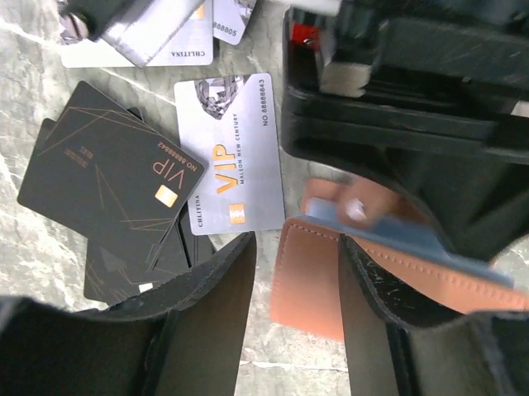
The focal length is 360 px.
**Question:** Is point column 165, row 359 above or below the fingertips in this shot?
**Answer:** below

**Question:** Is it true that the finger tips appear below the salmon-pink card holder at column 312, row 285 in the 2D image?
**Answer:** no

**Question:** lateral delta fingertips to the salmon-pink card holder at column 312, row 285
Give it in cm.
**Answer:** right by 0.7 centimeters

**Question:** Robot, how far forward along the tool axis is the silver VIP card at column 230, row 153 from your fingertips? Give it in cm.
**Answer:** 6.4 centimeters

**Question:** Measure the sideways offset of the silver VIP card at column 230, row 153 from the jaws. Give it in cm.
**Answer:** left by 3.9 centimeters

